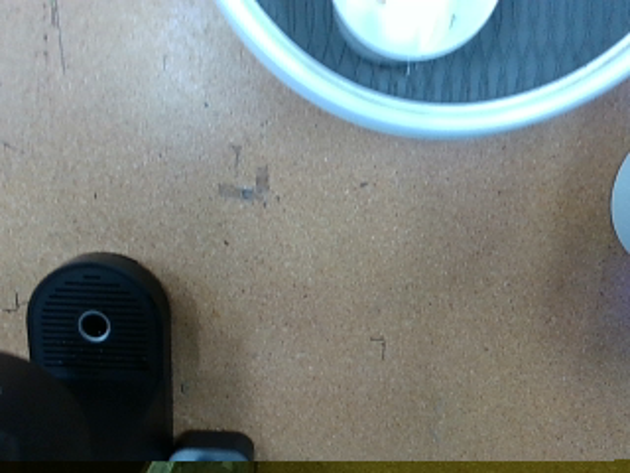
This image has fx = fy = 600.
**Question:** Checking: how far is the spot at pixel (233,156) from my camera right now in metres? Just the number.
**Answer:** 0.522

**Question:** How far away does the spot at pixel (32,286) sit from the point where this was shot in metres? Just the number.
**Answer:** 0.553

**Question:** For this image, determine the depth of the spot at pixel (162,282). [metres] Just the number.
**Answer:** 0.552

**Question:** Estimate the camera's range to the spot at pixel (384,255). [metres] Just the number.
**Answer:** 0.544

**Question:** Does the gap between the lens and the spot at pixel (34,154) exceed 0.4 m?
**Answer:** Yes

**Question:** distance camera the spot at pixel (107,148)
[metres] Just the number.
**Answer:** 0.522

